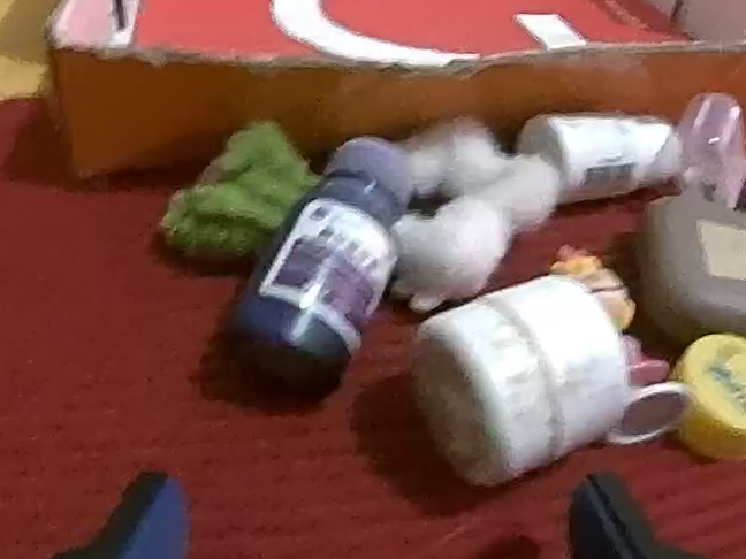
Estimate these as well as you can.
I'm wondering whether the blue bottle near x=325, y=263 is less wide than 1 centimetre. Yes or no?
no

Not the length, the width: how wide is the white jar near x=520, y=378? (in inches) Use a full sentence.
A gripper closing on the white jar near x=520, y=378 needs an opening of about 1.6 inches.

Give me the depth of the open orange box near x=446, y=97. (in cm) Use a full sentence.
From the lens, the open orange box near x=446, y=97 is about 18.8 centimetres away.

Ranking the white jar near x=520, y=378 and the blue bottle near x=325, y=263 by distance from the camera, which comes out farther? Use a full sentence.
Of the white jar near x=520, y=378 and the blue bottle near x=325, y=263, the camera is farther from the blue bottle.

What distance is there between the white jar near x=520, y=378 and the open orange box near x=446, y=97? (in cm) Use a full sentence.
The real-world distance between the white jar near x=520, y=378 and the open orange box near x=446, y=97 is approximately 9.8 centimetres.

